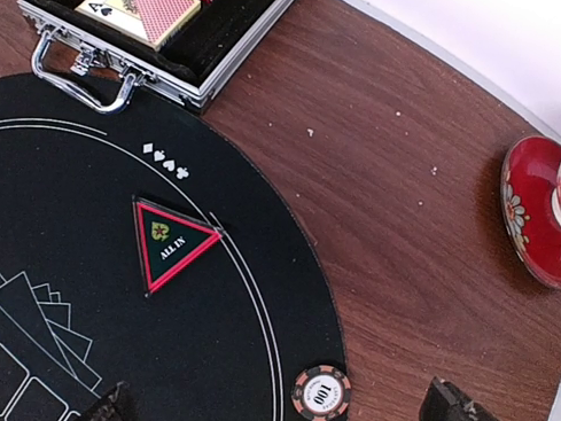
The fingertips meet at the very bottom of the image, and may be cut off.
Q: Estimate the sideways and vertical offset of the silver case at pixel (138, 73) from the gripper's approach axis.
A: To center the silver case at pixel (138, 73) on the tool axis, the gripper moves 10.6 cm to the left and 6.7 cm up.
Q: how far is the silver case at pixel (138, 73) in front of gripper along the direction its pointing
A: 21.9 cm forward.
